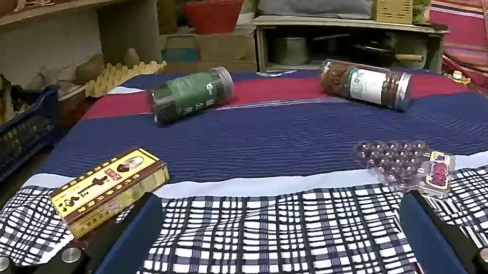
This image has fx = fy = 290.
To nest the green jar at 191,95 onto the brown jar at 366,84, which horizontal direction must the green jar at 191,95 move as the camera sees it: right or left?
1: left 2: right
2
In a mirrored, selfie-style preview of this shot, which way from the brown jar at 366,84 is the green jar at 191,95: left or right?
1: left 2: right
2
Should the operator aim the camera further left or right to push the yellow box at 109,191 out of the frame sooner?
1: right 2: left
1
